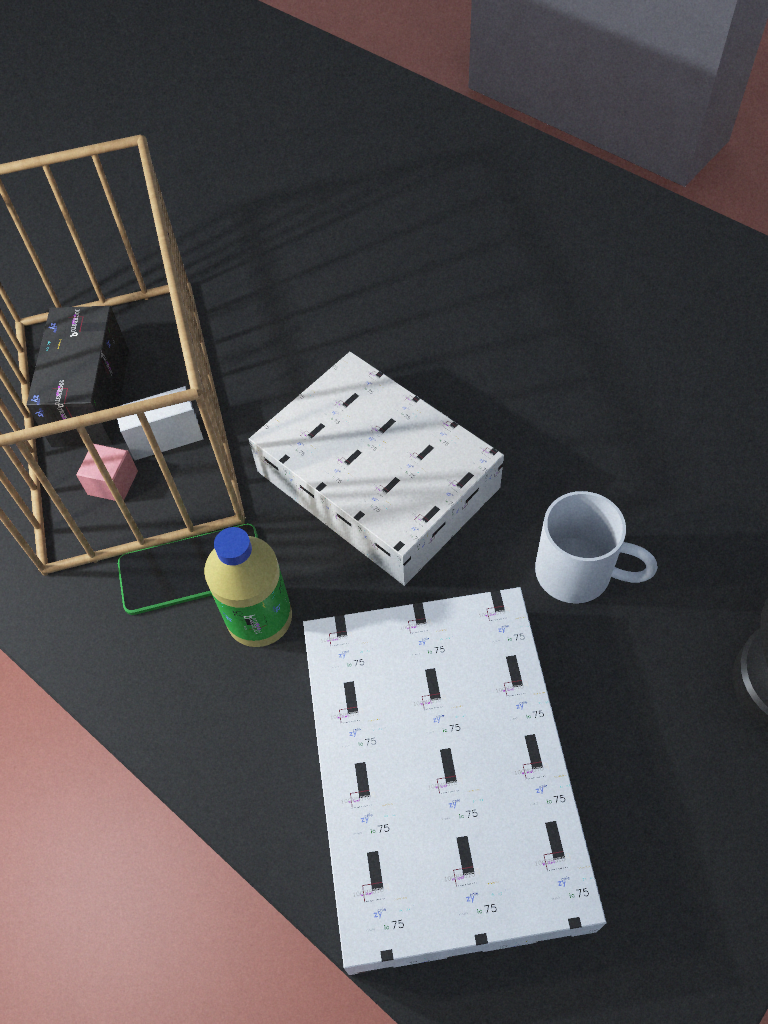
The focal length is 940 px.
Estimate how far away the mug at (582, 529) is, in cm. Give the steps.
Real size ≈ 10.2 cm
Opposite edges: (569, 493), (604, 590)
Apparent size = √((604 - 569)² + (590 - 493)²) = 103 px
Depth = focal length · real size / apparent size = 940 · 10.2 / 103 = 93.1 cm
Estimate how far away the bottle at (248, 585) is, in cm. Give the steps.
Real size ≈ 6.1 cm
Opposite edges: (215, 600), (280, 572)
Apparent size = √((280 - 215)² + (600 - 572)²) = 71 px
Depth = focal length · real size / apparent size = 940 · 6.1 / 71 = 80.8 cm
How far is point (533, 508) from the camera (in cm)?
96.3
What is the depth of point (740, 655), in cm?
84.3
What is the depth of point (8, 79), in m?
1.388
